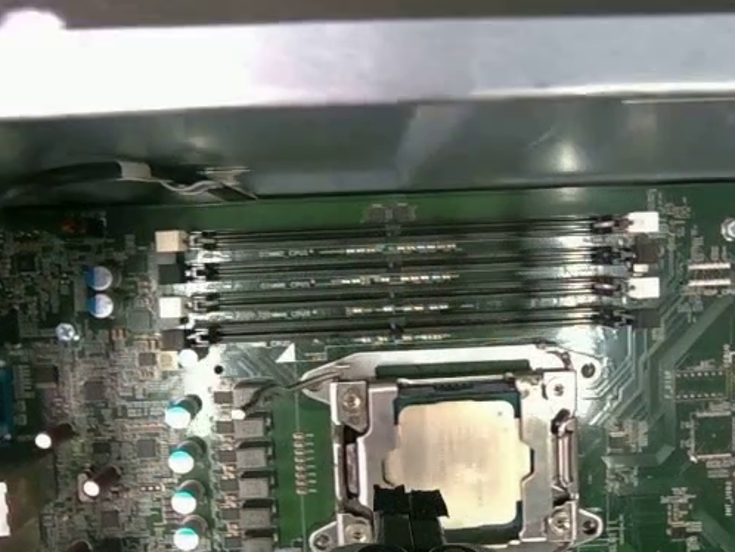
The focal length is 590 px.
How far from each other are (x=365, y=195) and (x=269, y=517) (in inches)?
4.47

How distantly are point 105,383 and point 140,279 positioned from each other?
3.8 centimetres

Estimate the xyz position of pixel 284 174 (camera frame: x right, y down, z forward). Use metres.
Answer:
(-0.024, -0.029, 0.172)

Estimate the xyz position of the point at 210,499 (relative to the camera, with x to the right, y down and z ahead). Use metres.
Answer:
(-0.055, 0.078, 0.202)

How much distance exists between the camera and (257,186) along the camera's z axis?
18.9 cm

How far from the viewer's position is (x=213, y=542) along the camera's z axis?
20.2 cm

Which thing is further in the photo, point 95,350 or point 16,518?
point 95,350

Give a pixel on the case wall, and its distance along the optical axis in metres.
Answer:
(374,70), 0.049 metres

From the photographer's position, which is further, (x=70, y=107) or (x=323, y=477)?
(x=323, y=477)

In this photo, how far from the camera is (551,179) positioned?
0.614 ft

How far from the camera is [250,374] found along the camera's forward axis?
20.0cm

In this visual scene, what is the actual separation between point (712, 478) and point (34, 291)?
0.811 feet

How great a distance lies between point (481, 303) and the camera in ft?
0.655

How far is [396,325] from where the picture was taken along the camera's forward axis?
200mm

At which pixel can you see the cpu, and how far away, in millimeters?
[461, 458], 194 millimeters

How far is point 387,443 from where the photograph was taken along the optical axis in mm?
194

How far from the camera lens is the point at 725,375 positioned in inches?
8.02

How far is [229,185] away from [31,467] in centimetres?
11.1

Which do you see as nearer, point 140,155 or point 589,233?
point 140,155
